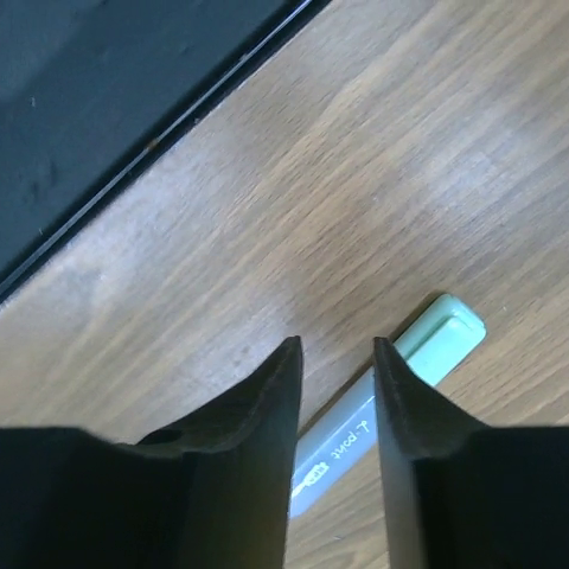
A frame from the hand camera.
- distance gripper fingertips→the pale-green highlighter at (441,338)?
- roughly 4.6 cm
